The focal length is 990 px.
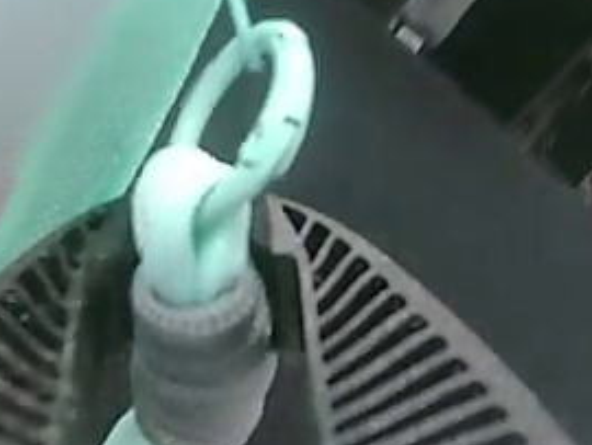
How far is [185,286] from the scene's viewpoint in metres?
0.121

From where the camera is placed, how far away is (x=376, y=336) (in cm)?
10.9

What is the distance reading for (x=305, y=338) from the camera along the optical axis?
0.110 m

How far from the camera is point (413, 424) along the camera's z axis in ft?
0.318

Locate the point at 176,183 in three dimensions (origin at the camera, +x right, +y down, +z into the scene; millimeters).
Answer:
(-15, -5, 122)

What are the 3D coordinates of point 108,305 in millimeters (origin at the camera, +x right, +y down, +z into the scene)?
(-22, 10, 121)

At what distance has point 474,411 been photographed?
9.8 centimetres

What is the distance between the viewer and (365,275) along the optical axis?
119 millimetres

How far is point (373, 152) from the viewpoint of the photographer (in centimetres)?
41.9

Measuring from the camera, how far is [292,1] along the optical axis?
0.455 metres

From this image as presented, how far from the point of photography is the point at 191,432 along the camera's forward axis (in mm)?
135
